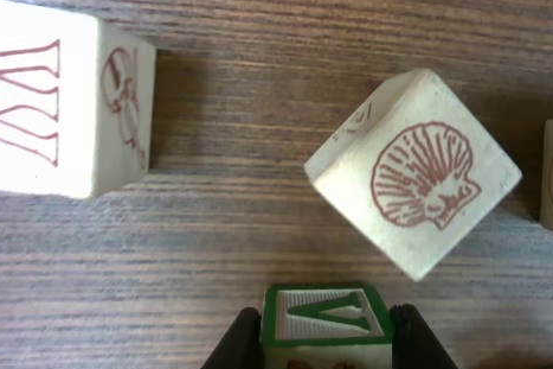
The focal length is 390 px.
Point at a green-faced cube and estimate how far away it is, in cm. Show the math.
Pixel: (327, 324)
Edge pixels: (263, 344), (391, 344)
Size in pixels = 391 - 263 = 128 px
True size ≈ 2.6 cm
Distance from the camera = focal length * true size / size in pixels = 390 * 2.6 / 128 = 7.9 cm
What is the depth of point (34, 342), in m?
0.102
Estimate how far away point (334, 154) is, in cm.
7.7
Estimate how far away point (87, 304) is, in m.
0.102
